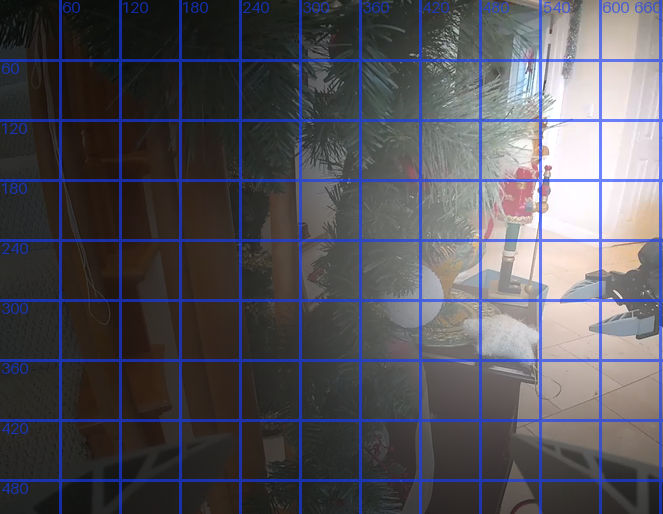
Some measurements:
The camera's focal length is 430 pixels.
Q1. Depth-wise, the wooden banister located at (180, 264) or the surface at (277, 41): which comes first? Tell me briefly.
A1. The closer one is the surface at (277, 41).

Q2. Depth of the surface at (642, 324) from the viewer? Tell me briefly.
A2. It's about 49.7 cm away.

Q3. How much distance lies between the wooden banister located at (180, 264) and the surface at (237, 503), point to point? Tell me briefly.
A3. Best guess: 31.2 cm.

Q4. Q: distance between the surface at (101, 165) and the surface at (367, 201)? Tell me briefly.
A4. About 73.1 cm, straight-line.

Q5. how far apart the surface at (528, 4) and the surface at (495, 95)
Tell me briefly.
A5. About 406.4 cm, straight-line.

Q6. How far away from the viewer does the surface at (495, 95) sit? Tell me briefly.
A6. It's roughly 34.4 cm from the lens.

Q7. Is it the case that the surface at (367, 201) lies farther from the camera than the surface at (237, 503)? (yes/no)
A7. no

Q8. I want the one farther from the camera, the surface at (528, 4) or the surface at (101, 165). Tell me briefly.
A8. It would be the surface at (528, 4).

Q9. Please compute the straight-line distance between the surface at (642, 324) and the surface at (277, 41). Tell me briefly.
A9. 54.0 cm

